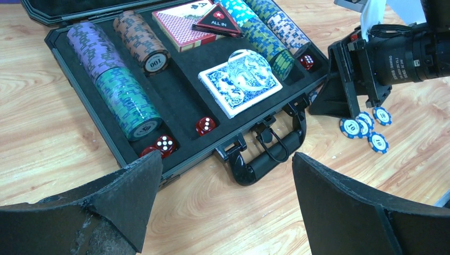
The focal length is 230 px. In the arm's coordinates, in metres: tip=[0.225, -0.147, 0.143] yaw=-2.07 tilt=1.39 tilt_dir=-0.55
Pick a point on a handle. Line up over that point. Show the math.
Handle: at (249, 172)
Spot straight below the gripper: (198, 198)
Offset right in the image ≈ 0.055 m
Offset up in the image ≈ 0.028 m
Image right, in the arm's axes = (cos(yaw), sin(yaw)) = (cos(-2.07), sin(-2.07)) = (-0.479, -0.878)
Image up, in the arm's axes = (-sin(yaw), cos(yaw)) = (0.878, -0.479)
Move = offset right · image right + offset up · image up = 0.055 · (-0.479, -0.878) + 0.028 · (0.878, -0.479) = (-0.002, -0.062) m
Goal = tip + move = (0.225, -0.147) + (-0.002, -0.062) = (0.223, -0.209) m
Length of the move = √((-0.002)² + (-0.062)²) = 0.062 m
Already lined up (within 0.02 m)? 0.062 ≥ 0.02, so no
